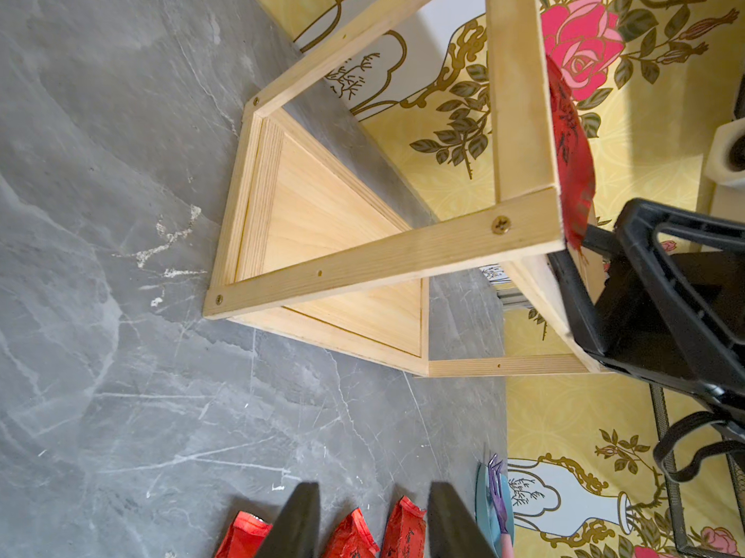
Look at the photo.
(1) Could you tell me the side and height adjustment to line the gripper up with the red tea bag @ (247, 532)? Roughly is fine. Reply in plain English.
Solution: Move the gripper 9 centimetres left and 16 centimetres down.
(2) How much more must the gripper move forward for its fingers to be level with the red tea bag @ (247, 532)? Roughly is fine. Reply in plain English.
Solution: Approximately 9 centimetres.
